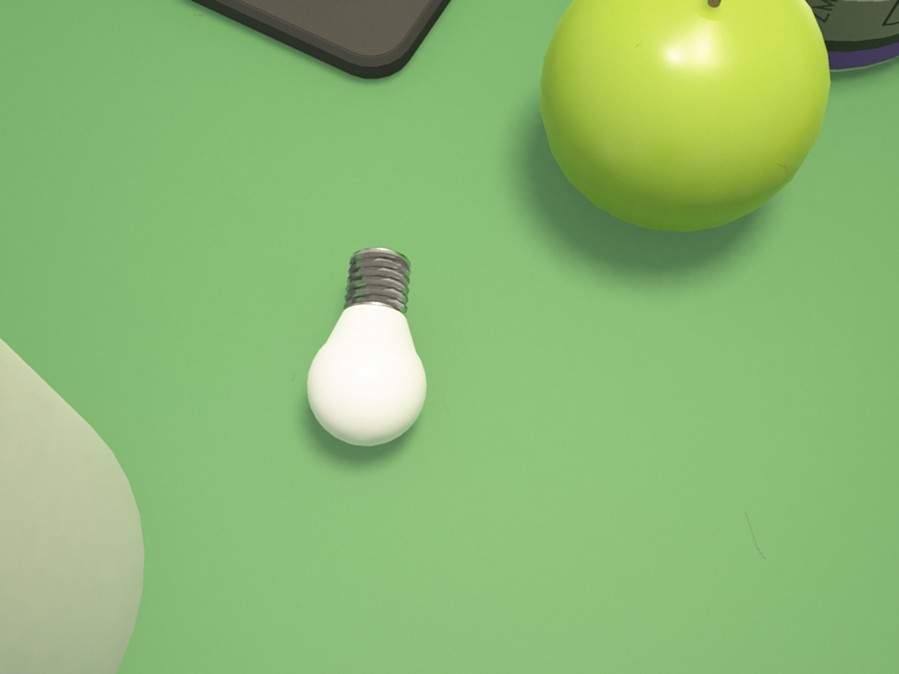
Q1. What's the straight distance from the point at (703,92) over to the bulb at (369,356)? No need to be exact. Tell me briefly.
A1. The point at (703,92) and the bulb at (369,356) are 8cm apart.

Q2. How far into the scene is the bulb at (369,356), counting from the camera? No need to be exact. Tell me briefly.
A2. The range from the camera to the bulb at (369,356) is 20cm.

Q3. distance from the point at (650,26) to the point at (784,165)? No need to be exact. Tell me briefly.
A3. A straight line from the point at (650,26) to the point at (784,165) would be 4cm long.

Q4. Looking at this photo, is the point at (189,381) farther from the camera than the point at (703,92)? Yes or no?
A4. yes

